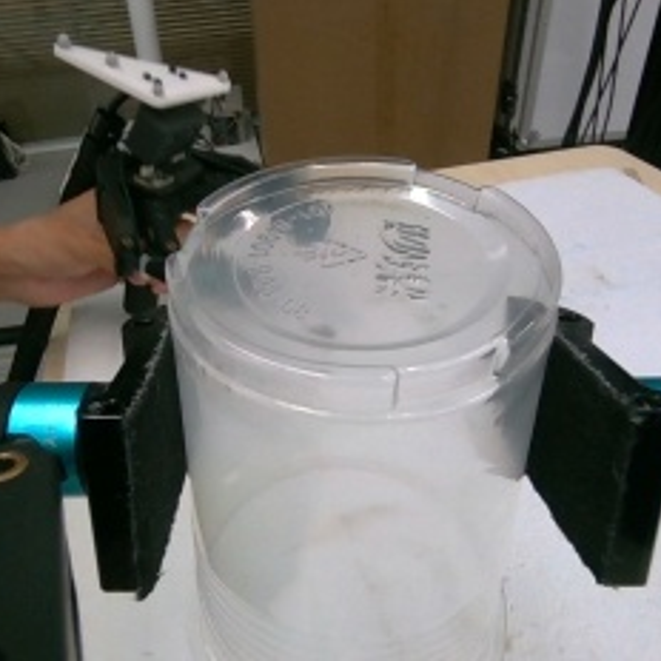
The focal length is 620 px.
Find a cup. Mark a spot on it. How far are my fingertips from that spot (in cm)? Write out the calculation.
Where the fingertips would meet: at (333, 354), depth ≈ 11.2 cm
Cup: at (366, 274), depth ≈ 8.4 cm
Ahead = object depth − fingertip depth = 8.4 − 11.2 = -2.8 cm
Right of the fingertips ≈ 0.2 cm
Down from the fingertips ≈ -1.2 cm
Total distance = √(ahead² + right² + down²) = √((-2.8)² + 0.2² + (-1.2)²) = 3.1 cm
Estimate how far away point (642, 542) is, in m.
0.08
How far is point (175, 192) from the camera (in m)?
0.35
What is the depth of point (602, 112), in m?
1.36
